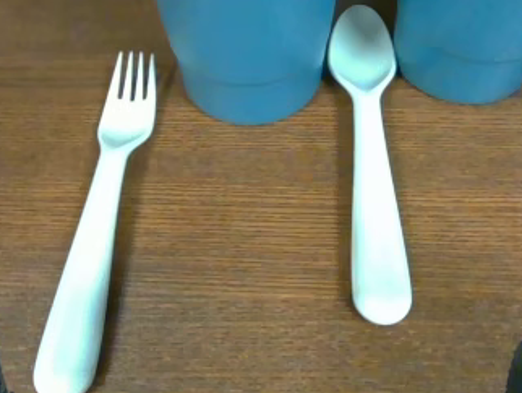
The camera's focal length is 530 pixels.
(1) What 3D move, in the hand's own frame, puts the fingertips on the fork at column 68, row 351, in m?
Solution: 0.068 left, 0.064 down, 0.071 forward
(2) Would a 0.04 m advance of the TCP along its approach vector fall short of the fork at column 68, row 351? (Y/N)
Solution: Y.
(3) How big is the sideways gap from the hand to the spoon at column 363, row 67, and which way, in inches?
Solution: 1.9 right
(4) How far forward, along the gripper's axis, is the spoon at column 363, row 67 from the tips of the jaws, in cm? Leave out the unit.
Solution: 18.3
